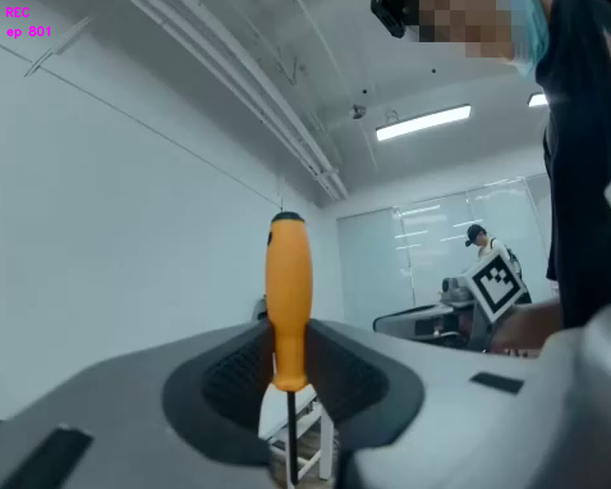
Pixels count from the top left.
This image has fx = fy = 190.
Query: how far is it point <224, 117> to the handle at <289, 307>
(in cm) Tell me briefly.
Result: That's roughly 213.7 centimeters.
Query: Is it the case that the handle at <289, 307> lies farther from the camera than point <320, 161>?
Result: No.
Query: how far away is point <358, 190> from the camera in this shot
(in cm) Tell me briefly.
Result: About 341.1 centimeters.
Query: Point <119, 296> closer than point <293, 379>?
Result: No.
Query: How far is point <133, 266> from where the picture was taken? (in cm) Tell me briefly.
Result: Close to 80.7 centimeters.
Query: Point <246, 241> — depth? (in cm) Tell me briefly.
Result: I'd estimate 167.7 centimeters.
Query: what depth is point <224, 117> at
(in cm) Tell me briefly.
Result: That's 159.2 centimeters.
